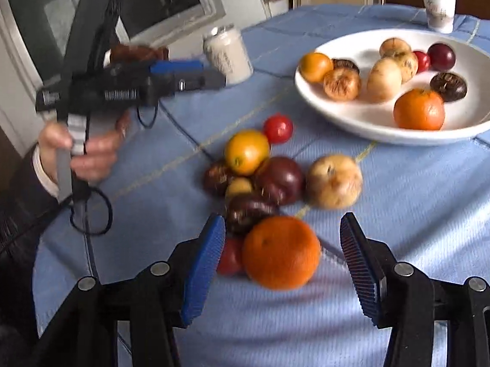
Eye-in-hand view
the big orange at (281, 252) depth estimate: 13.6 cm.
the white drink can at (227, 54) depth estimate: 36.9 cm.
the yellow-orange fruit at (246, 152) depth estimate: 20.2 cm.
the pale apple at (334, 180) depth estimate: 17.7 cm.
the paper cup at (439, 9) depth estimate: 37.6 cm.
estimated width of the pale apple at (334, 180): 4.1 cm.
